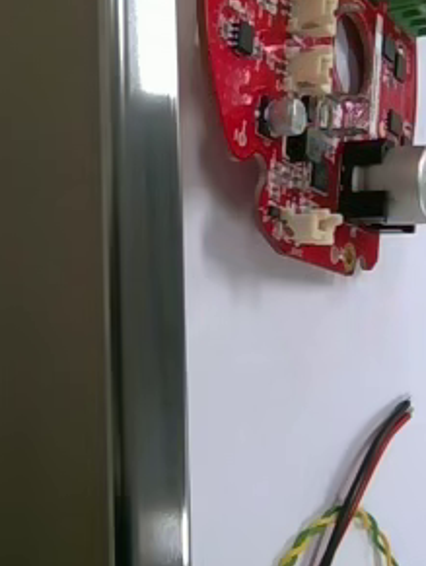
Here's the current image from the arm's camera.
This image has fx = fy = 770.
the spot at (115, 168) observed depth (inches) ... 3.8
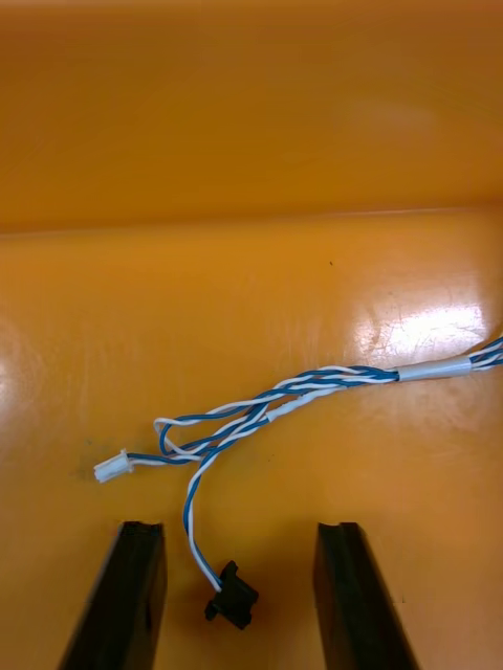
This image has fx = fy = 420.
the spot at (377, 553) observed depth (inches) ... 4.3
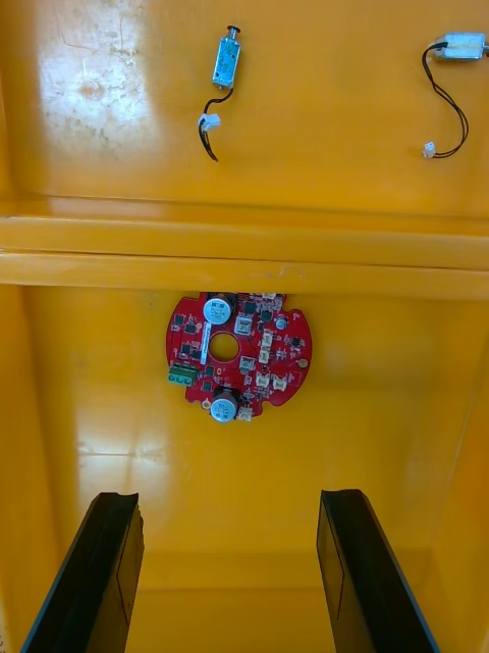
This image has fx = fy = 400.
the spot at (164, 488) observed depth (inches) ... 11.5
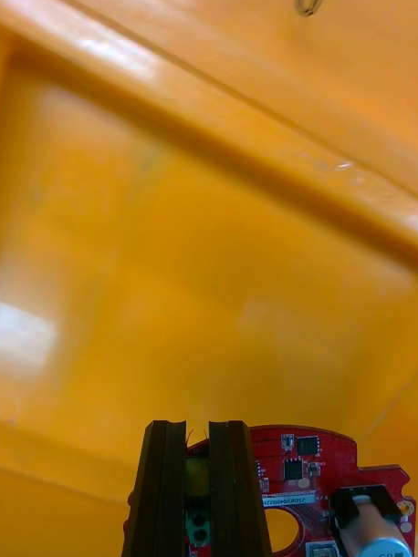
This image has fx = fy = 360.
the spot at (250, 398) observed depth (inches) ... 9.8
